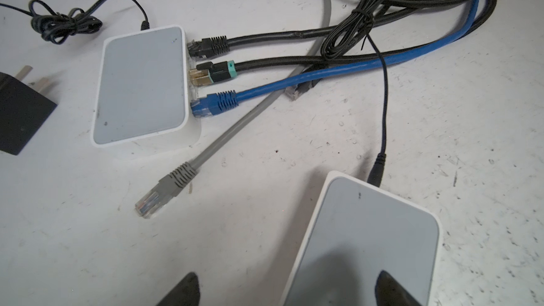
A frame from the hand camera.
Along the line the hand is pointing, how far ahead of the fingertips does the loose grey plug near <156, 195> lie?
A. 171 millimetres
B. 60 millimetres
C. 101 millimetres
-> B. 60 millimetres
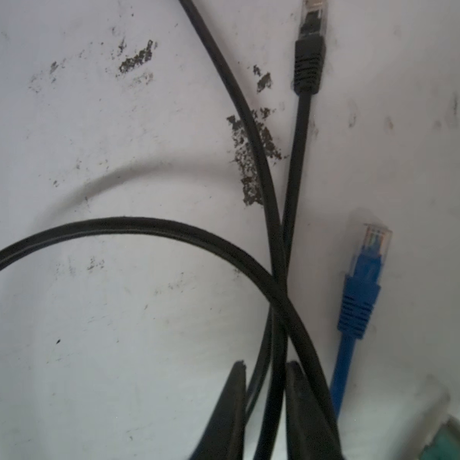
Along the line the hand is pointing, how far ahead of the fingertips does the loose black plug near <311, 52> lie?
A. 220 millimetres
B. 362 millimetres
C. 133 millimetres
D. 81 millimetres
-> D. 81 millimetres
